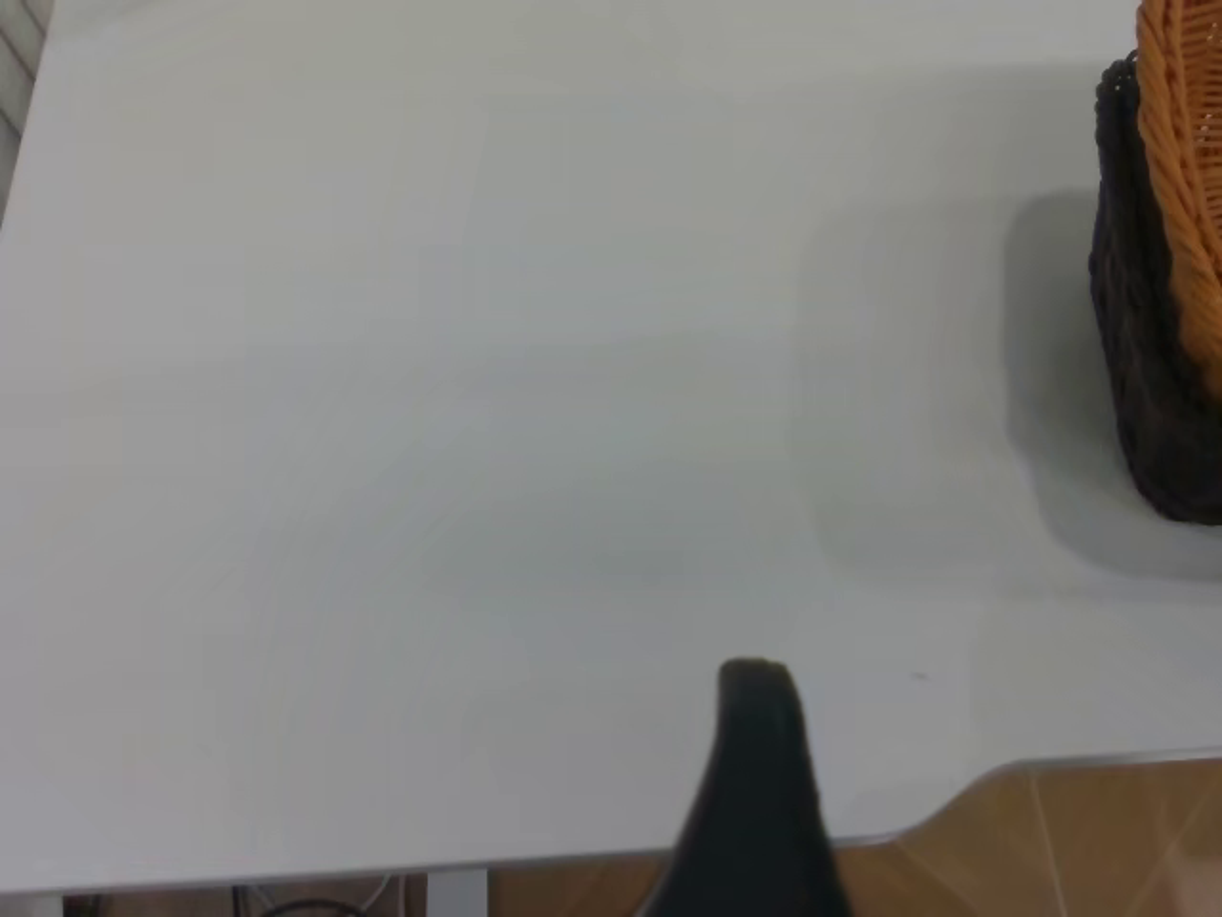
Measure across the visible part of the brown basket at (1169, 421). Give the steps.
Physical size ~ 19.0 cm
Opposite edges: (1103, 74), (1189, 521)
Size in pixels = sqrt((1189 - 1103)**2 + (521 - 74)**2) = 455 px
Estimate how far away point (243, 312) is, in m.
0.568
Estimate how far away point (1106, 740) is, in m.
0.471
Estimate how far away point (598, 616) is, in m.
0.498
